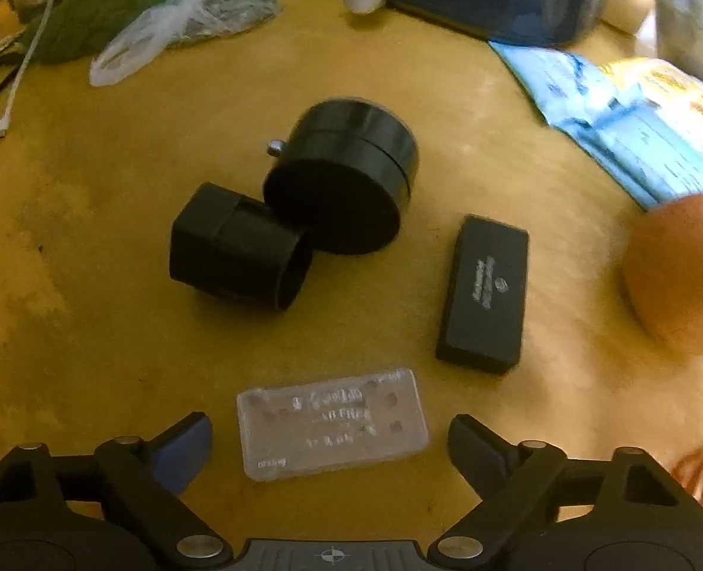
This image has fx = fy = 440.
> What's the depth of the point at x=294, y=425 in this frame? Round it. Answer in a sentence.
Looking through the camera, the point at x=294, y=425 is about 6 in away.
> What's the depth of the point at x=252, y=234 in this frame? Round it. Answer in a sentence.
Looking through the camera, the point at x=252, y=234 is about 6 in away.
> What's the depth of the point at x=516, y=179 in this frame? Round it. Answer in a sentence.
Looking through the camera, the point at x=516, y=179 is about 9 in away.
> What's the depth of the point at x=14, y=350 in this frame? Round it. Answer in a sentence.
Looking through the camera, the point at x=14, y=350 is about 6 in away.
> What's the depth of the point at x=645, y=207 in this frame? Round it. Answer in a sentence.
Looking through the camera, the point at x=645, y=207 is about 9 in away.
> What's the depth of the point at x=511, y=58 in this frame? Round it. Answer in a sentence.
Looking through the camera, the point at x=511, y=58 is about 12 in away.
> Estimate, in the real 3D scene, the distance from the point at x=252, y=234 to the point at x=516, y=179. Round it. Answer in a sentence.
The distance of the point at x=252, y=234 from the point at x=516, y=179 is about 6 in.
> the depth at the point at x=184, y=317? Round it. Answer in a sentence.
The point at x=184, y=317 appears at a camera distance of 7 in.
